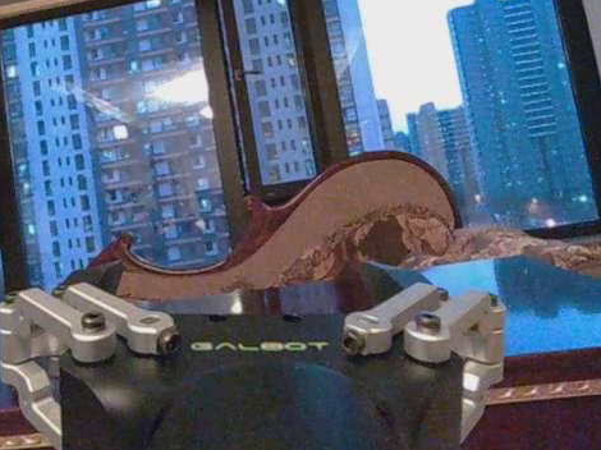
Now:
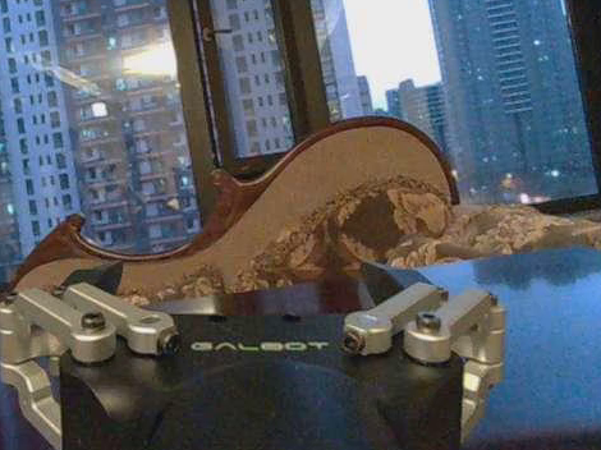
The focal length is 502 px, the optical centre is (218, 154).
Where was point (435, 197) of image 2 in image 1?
[438, 221]
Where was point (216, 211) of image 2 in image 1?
[248, 232]
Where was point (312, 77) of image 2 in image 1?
[331, 111]
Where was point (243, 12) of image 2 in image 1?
[266, 57]
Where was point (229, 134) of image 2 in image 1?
[257, 163]
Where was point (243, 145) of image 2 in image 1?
[269, 172]
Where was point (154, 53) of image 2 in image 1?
[189, 89]
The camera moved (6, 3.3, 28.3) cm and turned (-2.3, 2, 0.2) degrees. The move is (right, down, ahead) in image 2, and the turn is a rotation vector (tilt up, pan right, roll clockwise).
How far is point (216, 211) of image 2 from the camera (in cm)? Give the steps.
Match in image 1: (248, 232)
Lens distortion: small
With the camera's turn undone = (248, 232) rotated by (2.3, -2, -0.2) degrees = (231, 211)
Shift in x = 231 - 216 = 15 px
Pixels from centre = 231 - 218 = 13 px
Depth = (focal length * move right - pixels from centre * move ahead) / shift = (502 * 6 - 13 * 28.3) / 15 = (3012 - 367.9) / 15 = 2644.1 / 15 = 176.3 cm
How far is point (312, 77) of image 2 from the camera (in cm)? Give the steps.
Match in image 1: (331, 111)
Lens distortion: small
With the camera's turn undone = (331, 111) rotated by (2.3, -2, -0.2) degrees = (313, 91)
Shift in y = 91 - 77 = 14 px
Pixels from centre = 91 - 154 = -63 px
Depth = (focal length * move down - pixels from centre * move ahead) / shift = (502 * 3.3 - (-63) * 28.3) / 14 = (1656.6 - (-1782.9)) / 14 = 3439.5 / 14 = 245.7 cm
